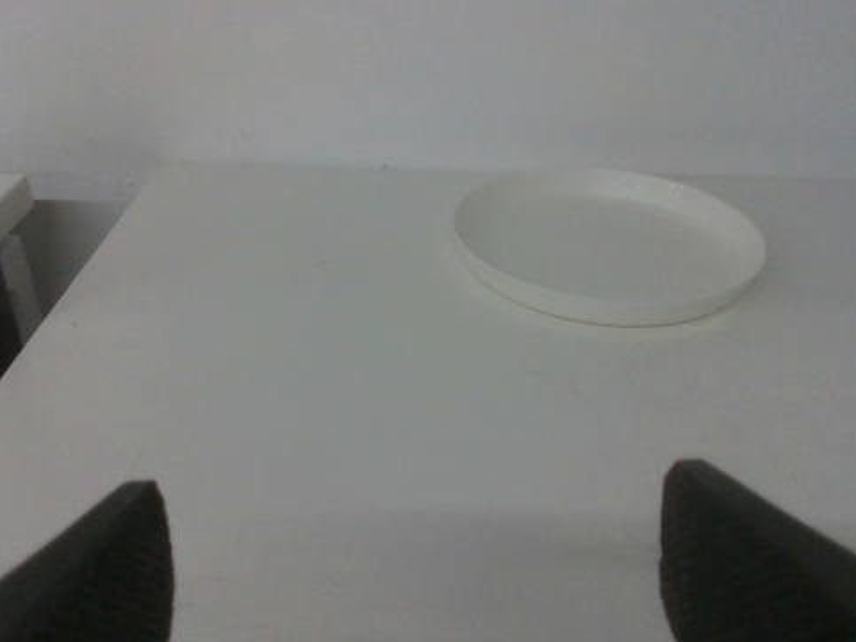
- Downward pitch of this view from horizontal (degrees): 32
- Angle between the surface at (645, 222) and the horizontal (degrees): 2
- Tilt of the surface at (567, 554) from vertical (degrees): 90
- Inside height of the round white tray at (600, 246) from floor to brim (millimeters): 16
